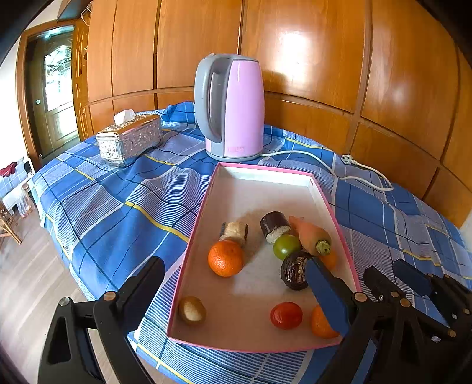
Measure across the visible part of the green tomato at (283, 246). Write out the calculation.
True span ≈ 3.3 cm
Endpoints: (273, 252), (298, 238)
Span in pixels = √((298 − 273)² + (252 − 238)²) = 29 px
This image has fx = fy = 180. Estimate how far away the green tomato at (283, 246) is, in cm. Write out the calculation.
Distance = focal length × true span / span in pixels = 180 × 3.3 / 29 = 20.5 cm
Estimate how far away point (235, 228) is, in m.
0.211
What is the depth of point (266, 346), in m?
0.132
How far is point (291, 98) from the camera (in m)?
0.465
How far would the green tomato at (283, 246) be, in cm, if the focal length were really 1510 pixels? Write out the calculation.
Distance = focal length × true span / span in pixels = 1510 × 3.3 / 29 = 171.8 cm
